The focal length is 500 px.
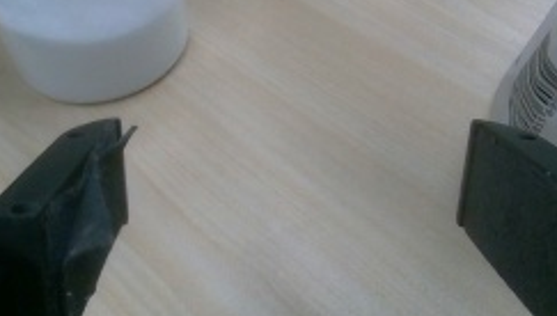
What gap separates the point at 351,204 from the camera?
18.1cm

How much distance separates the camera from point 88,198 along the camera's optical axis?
77 millimetres

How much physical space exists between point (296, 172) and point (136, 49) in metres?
0.079

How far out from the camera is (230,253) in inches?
6.65

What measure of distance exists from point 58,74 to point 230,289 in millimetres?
108

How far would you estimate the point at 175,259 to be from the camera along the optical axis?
0.167m

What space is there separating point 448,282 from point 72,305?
0.415 feet

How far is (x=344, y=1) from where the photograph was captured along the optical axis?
9.68 inches

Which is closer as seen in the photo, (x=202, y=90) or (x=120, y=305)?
(x=120, y=305)

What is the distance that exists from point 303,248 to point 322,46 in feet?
0.326

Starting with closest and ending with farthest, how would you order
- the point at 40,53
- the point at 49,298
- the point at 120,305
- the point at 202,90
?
the point at 49,298 → the point at 120,305 → the point at 40,53 → the point at 202,90

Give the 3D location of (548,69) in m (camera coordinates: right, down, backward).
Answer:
(0.080, -0.026, -0.150)

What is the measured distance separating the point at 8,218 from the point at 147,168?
4.96 inches

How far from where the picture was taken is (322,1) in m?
0.246

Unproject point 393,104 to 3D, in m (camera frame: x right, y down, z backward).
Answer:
(0.047, -0.023, -0.207)

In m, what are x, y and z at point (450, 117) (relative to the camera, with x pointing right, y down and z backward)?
(0.069, -0.017, -0.204)

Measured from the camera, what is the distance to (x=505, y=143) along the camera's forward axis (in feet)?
0.296

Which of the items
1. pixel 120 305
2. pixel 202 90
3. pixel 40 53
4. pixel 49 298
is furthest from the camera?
pixel 202 90

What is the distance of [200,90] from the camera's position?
0.211 meters

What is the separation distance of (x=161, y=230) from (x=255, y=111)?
0.063 meters

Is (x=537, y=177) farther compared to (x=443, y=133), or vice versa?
(x=443, y=133)

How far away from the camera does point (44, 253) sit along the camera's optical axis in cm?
6.5

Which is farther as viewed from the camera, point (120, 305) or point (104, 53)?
point (104, 53)
